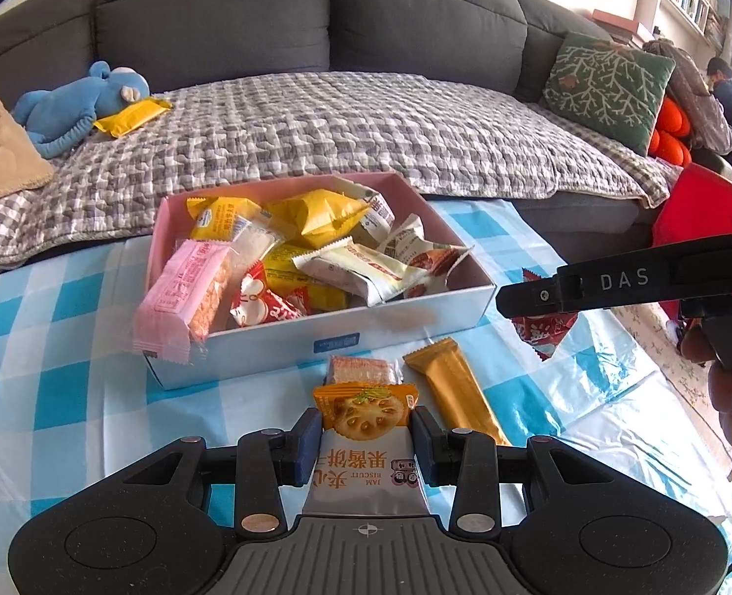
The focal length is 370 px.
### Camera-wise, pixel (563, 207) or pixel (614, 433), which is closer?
It looks like pixel (614, 433) is nearer.

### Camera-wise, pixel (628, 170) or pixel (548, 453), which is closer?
It looks like pixel (548, 453) is nearer.

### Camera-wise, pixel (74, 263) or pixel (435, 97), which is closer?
It looks like pixel (74, 263) is nearer.

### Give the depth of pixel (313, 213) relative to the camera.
Looks like 0.27 meters.

